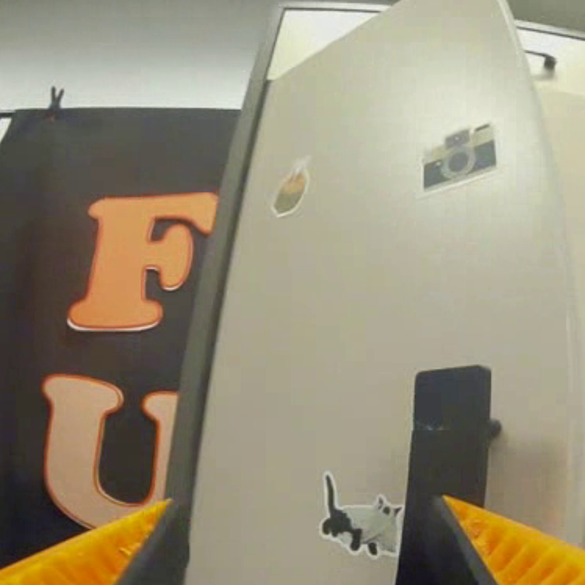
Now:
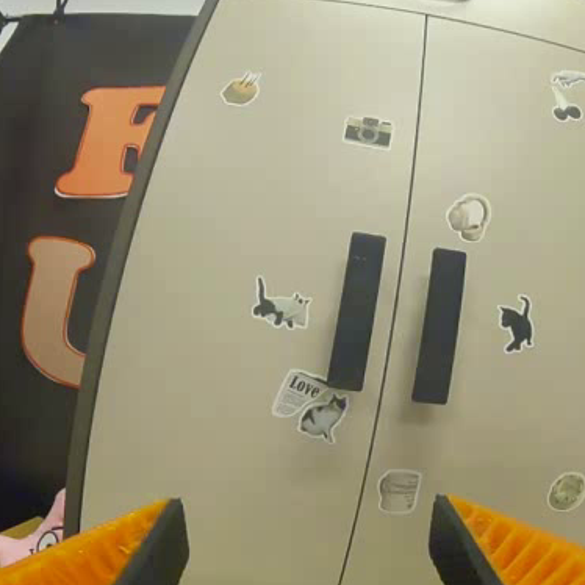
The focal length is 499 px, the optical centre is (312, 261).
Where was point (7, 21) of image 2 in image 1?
out of view
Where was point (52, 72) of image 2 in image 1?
[53, 178]
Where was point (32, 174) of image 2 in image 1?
[39, 300]
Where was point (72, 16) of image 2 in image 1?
[70, 111]
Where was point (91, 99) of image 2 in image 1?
[99, 211]
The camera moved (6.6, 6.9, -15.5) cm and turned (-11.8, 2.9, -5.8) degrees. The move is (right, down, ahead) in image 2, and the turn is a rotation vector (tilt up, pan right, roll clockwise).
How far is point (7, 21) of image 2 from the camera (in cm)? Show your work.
Same point in image 1: out of view, so can't triangulate
Estimated depth ~ 100.2 cm
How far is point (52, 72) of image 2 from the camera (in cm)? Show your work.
Same point in image 1: (53, 178)
Lens distortion: too large to triangulate
Estimated depth ~ 98.6 cm
